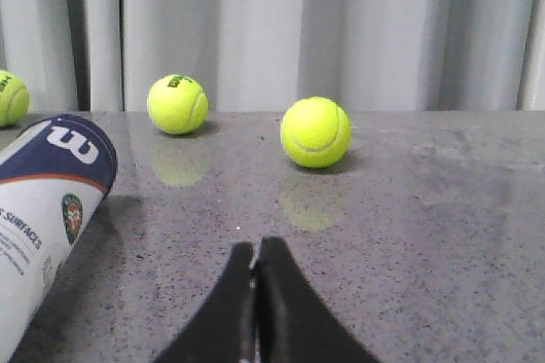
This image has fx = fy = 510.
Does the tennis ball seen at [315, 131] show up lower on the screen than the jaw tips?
no
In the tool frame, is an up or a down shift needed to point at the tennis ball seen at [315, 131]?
down
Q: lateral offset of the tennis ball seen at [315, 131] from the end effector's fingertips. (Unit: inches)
2in right
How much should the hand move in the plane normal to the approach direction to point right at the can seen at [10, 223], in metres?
0.12m left, 0.05m down
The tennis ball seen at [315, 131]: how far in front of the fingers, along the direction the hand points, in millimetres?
326mm
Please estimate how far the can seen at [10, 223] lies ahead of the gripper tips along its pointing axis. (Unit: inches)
4in
